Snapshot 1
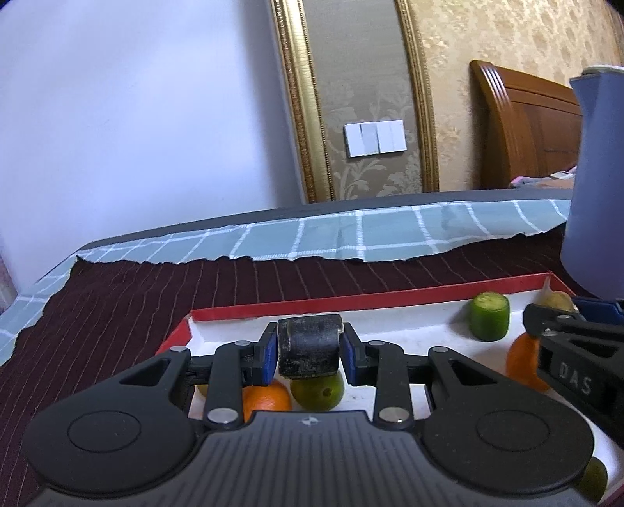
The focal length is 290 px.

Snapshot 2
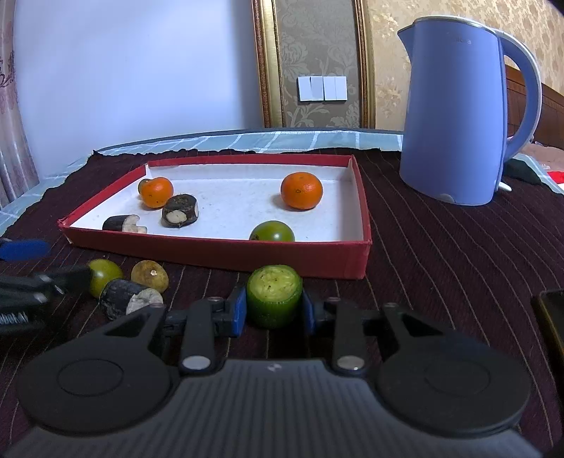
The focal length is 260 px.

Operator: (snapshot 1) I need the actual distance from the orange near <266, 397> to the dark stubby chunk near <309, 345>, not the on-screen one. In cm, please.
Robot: About 4.7 cm
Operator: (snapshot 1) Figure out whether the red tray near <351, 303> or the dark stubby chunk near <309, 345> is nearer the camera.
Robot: The dark stubby chunk
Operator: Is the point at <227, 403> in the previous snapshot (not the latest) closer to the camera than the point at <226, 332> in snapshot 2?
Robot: Yes
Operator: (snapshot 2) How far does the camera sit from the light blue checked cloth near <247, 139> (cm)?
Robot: About 57.2 cm
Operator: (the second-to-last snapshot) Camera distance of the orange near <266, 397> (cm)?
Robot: About 14.8 cm
